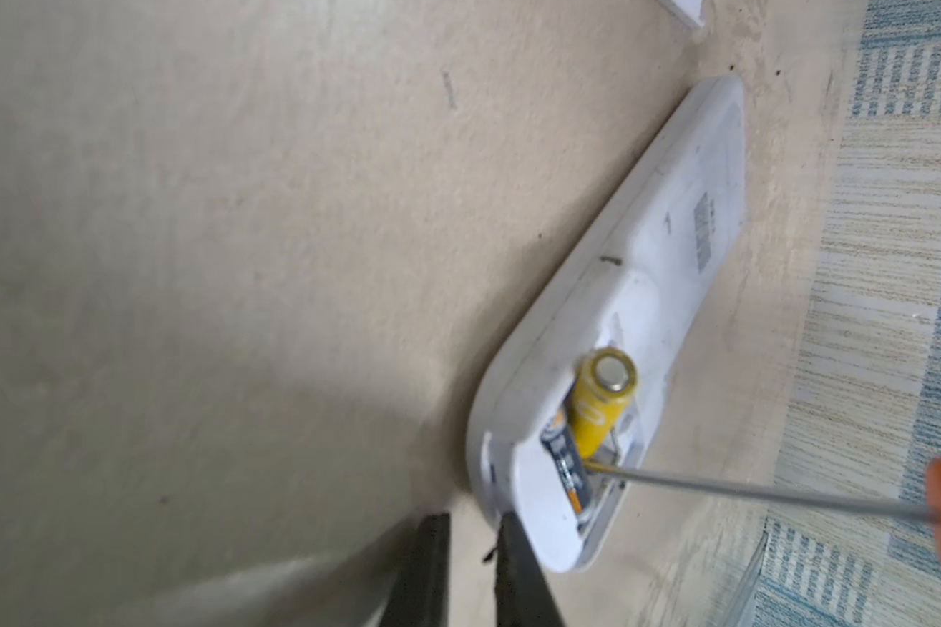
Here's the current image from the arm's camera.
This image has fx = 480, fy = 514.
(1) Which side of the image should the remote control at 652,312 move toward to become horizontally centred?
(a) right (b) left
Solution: b
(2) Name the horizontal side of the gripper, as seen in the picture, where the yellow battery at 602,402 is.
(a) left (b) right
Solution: b
